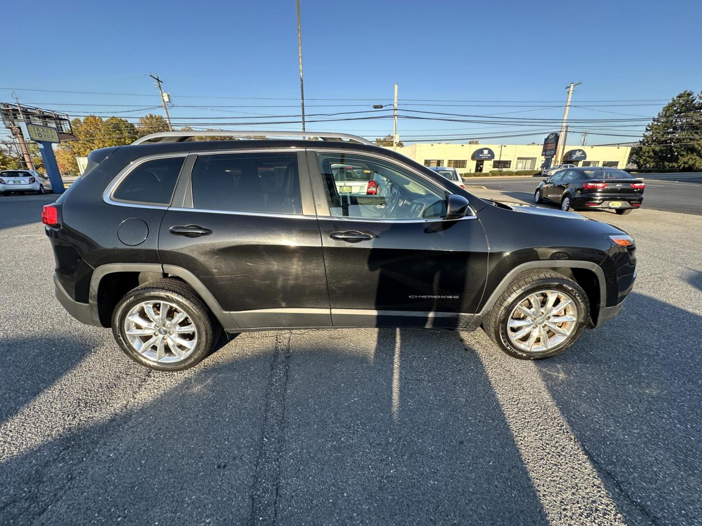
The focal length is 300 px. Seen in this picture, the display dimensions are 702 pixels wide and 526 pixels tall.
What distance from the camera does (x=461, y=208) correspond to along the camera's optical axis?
7.17 ft

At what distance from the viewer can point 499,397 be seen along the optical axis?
220 centimetres

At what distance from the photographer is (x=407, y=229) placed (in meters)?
2.29

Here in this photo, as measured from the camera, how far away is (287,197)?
2.33 meters

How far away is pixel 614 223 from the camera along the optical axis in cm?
796

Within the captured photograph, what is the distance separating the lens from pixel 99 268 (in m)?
2.30

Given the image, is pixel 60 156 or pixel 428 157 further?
pixel 60 156

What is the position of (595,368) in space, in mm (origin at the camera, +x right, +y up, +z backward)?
(2017, -875, -2475)

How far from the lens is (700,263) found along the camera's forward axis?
195 inches

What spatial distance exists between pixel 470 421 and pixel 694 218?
462 inches

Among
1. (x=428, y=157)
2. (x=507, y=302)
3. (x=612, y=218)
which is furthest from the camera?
(x=428, y=157)

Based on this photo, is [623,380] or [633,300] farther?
[633,300]

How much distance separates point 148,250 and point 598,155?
7392 cm

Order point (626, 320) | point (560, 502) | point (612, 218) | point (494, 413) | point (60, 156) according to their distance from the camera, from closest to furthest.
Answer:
point (560, 502), point (494, 413), point (626, 320), point (612, 218), point (60, 156)

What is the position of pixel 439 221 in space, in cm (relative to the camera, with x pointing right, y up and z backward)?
(69, 32, -231)

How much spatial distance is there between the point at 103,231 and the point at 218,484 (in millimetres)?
1938

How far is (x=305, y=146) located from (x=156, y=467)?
7.65 feet

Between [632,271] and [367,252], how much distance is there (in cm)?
232

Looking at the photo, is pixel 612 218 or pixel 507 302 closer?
pixel 507 302

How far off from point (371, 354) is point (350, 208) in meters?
1.28

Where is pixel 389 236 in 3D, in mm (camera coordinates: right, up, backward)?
(293, 201, -2268)

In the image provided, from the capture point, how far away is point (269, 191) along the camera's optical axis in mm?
2361

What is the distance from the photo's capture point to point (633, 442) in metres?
1.82
